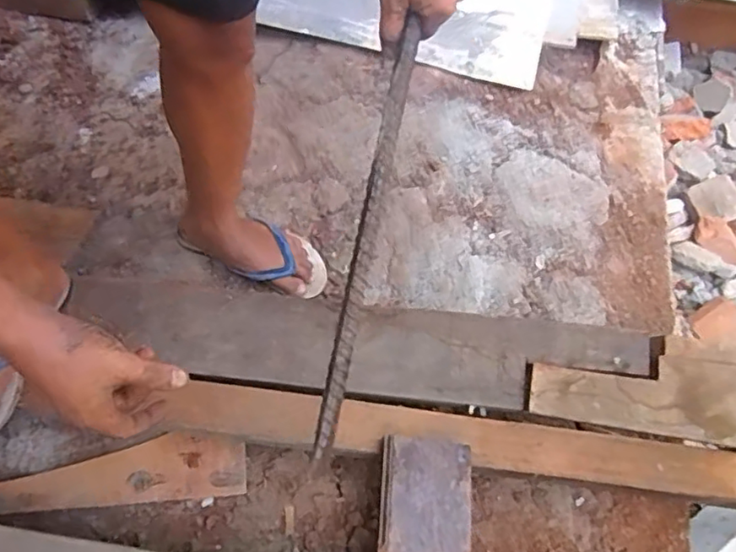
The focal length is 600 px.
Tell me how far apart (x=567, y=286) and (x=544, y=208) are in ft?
0.496

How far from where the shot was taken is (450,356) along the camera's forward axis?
2.591 feet

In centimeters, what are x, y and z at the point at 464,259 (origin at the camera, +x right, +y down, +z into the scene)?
(16.7, -2.8, 105.3)

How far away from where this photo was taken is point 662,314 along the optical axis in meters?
1.085

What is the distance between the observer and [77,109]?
4.136 ft

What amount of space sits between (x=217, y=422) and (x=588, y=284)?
678mm

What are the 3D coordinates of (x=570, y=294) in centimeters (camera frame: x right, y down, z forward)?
(34.9, 3.3, 105.4)

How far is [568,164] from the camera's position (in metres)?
1.190

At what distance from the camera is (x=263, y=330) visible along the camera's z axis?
0.816 meters

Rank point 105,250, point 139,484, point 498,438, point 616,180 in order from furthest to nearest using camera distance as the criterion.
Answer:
point 616,180
point 105,250
point 139,484
point 498,438

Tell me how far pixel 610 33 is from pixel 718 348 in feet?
2.723

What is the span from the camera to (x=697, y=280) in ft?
4.494

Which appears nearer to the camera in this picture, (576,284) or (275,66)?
(576,284)

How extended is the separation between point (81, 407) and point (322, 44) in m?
1.048

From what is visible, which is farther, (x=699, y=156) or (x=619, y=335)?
(x=699, y=156)

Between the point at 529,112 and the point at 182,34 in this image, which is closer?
the point at 182,34

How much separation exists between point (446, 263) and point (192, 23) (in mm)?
590

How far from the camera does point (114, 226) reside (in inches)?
42.82

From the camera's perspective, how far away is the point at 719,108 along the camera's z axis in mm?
1571

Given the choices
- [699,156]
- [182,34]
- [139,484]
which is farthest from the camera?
[699,156]

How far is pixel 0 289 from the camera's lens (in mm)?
385

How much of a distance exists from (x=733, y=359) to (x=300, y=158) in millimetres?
777

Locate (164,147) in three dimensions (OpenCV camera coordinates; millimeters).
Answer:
(-406, -256, 1180)
